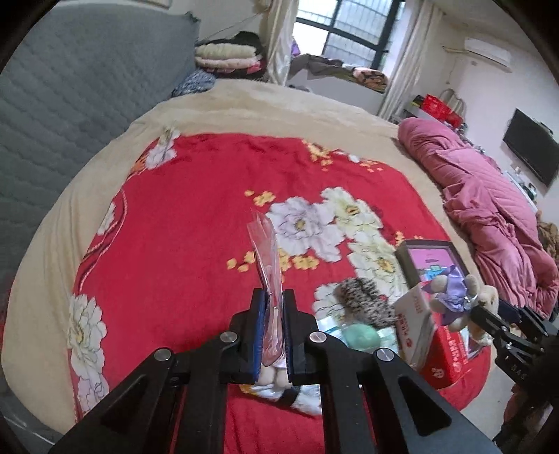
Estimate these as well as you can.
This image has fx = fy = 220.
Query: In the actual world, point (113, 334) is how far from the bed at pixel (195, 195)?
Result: 0.304 meters
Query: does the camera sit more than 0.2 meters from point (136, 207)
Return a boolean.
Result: true
